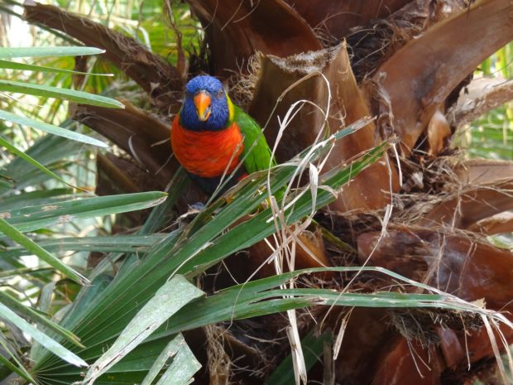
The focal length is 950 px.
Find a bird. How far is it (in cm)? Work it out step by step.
Position in the image: (217, 137)
Edges: (188, 82), (239, 180)
Size in pixels = √((239 − 188)² + (180 − 82)²) = 110 px
True size ≈ 11.2 cm
Depth = focal length × true size ÷ size in pixels = 950 × 11.2 ÷ 110 = 96.7 cm
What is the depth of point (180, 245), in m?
0.747
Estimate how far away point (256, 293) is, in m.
0.702
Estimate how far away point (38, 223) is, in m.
0.722
